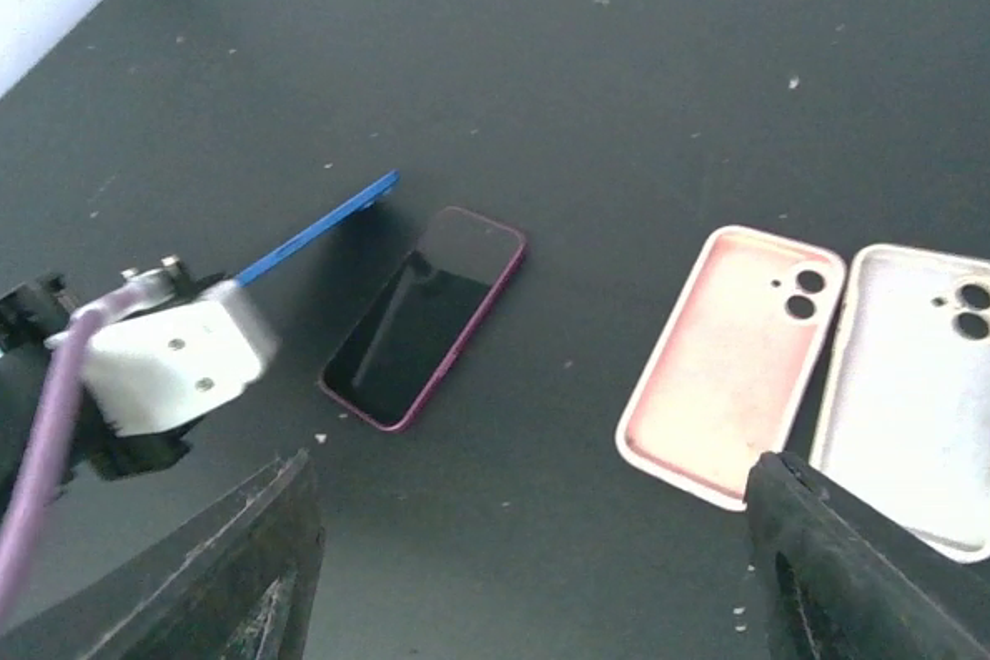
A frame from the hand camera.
Input: Should the camera swing right or left to bring the beige case at (x=912, y=436) toward the centre of the view?
Output: Right.
Input: To turn away from the beige case at (x=912, y=436), should the wrist camera pan right or left?
Output: Left.
Input: Would a small rightward step of the gripper, as seen by the wrist camera, shrink its side-to-side gap to the phone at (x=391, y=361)?
Output: No.
